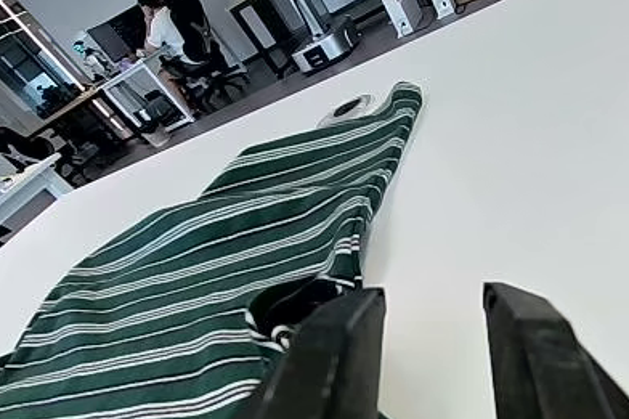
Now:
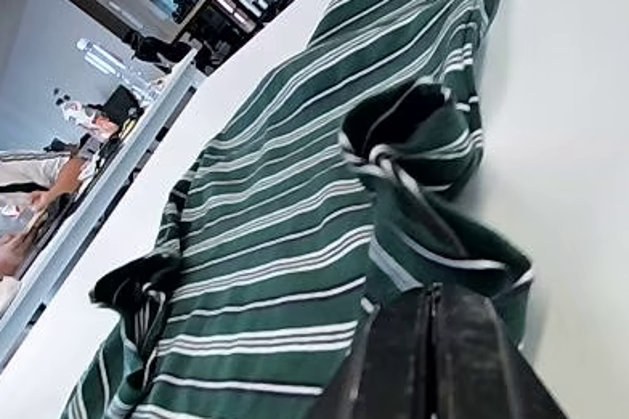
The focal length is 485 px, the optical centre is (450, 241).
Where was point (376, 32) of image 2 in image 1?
[272, 199]
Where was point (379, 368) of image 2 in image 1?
on the gripper
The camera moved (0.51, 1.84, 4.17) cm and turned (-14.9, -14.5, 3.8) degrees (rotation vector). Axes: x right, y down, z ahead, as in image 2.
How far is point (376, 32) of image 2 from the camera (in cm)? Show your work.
Match in image 1: (272, 199)
Lens distortion: small
Without the rotation = (272, 199) rotated by (14.9, 14.5, -3.8) degrees = (390, 80)
Shift in y = 80 − 32 = 48 px
Pixels from centre = 80 − 241 = -161 px
Depth = (focal length × move down − pixels from centre × move ahead) / shift = (485 × 1.84 − (-161) × 4.17) / 48 = (892.4 − (-671.37)) / 48 = 1563.77 / 48 = 32.6 cm
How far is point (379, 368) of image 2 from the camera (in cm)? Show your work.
Match in image 1: it moves with the camera, so can't triangulate
Depth ≈ 6.7 cm
